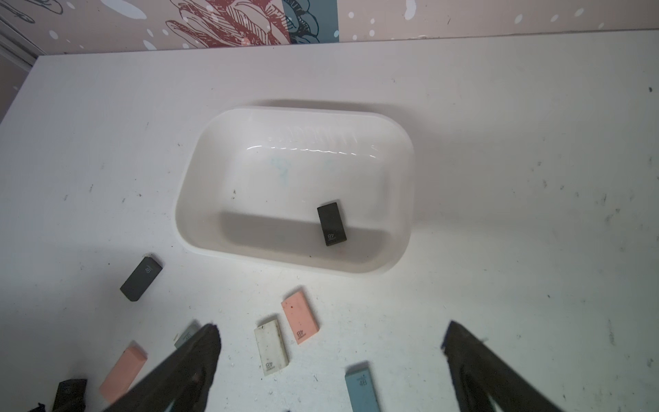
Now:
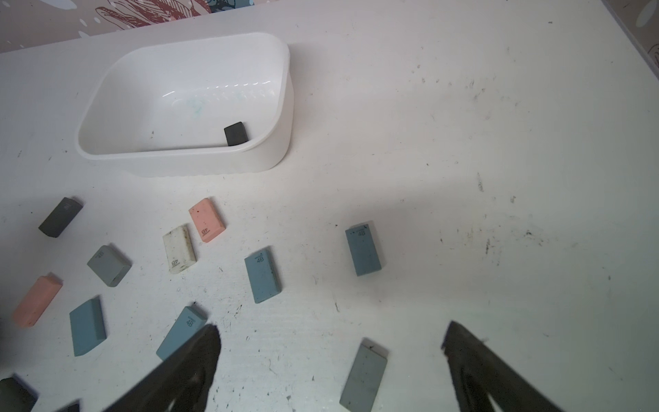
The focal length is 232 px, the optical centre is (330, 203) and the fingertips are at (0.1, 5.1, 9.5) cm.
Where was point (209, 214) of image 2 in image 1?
[304, 313]
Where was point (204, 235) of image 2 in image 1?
[300, 338]
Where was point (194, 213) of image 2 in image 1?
[287, 308]
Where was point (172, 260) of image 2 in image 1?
[266, 362]
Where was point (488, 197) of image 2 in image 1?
[621, 354]
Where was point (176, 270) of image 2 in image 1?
[270, 372]
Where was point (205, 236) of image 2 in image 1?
[300, 339]
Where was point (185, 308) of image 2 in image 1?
out of view
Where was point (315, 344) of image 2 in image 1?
out of view
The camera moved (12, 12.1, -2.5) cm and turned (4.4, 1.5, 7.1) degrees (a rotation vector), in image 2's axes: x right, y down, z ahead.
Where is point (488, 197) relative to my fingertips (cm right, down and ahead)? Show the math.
In image 1: (621, 354)
Lens distortion: small
Corrected for the turn = (621, 354) rotated by (-4.4, -1.5, -7.1) degrees = (637, 337)
Parallax in x = 637 - 488 = 149 px
Pixels from centre = 637 - 330 = 307 px
Depth = (focal length · move right - pixels from centre · move ahead) / parallax = (232 · 12 - 307 · (-2.5)) / 149 = (2784 - (-767.5)) / 149 = 3551.5 / 149 = 23.8 cm
Right of the camera = (x - centre x) · depth / focal length = (488 - 330) · 23.8 / 232 = 16.2 cm
Down from the camera = (y - centre y) · depth / focal length = (197 - 203) · 23.8 / 232 = -0.6 cm
From the fingertips = (right, down, depth) - fingertips = (16.2, -0.6, 23.8) - (0.1, 5.1, 9.5) = (16.1, -5.7, 14.3) cm
Would the fingertips close on that exact spot? no
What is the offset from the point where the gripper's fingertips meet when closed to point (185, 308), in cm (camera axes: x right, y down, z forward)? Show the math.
In image 1: out of view, so can't triangulate
Estimated depth ≈ 23.2 cm
Right of the camera ≈ -14.6 cm
Down from the camera ≈ 9.8 cm
From the fingertips = (right, down, depth) - fingertips = (-14.6, 9.8, 23.2) - (0.1, 5.1, 9.5) = (-14.7, 4.7, 13.7) cm
Would the fingertips close on that exact spot? no
